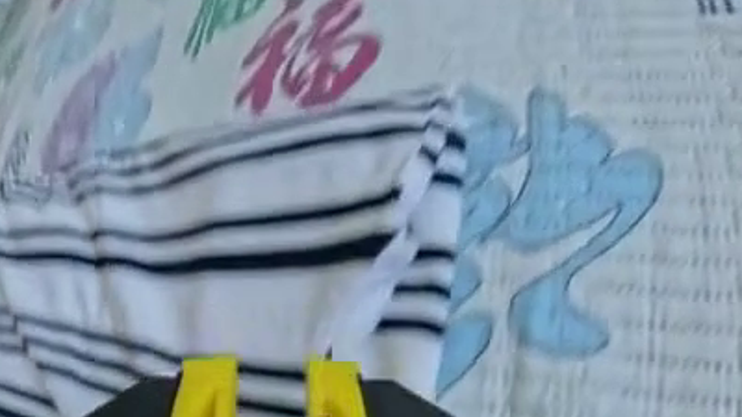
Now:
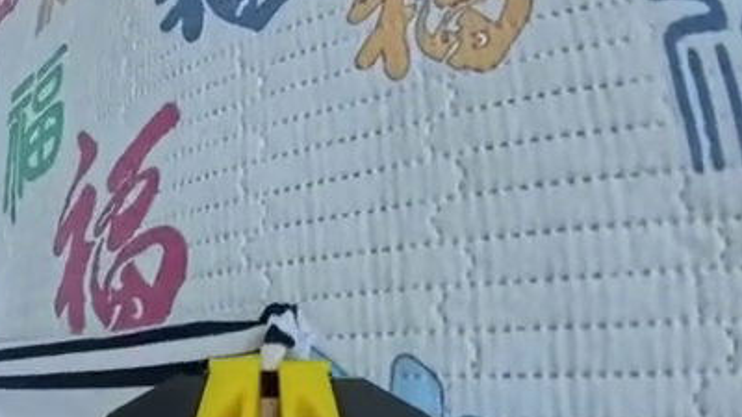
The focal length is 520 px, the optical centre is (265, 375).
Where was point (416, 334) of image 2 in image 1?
[547, 79]
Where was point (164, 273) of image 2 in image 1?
[356, 60]
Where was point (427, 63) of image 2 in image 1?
out of view
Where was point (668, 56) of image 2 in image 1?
out of view
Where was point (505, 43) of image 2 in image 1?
out of view
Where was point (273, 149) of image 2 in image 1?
out of view
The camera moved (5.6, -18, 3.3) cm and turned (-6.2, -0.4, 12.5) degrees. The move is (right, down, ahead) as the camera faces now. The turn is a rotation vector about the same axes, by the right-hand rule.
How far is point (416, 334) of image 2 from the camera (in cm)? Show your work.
In image 1: (547, 79)
Lens distortion: too large to triangulate
Estimated depth: about 15.7 cm
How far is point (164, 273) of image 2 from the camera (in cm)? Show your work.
In image 1: (356, 60)
Lens distortion: too large to triangulate
Estimated depth: about 22.0 cm
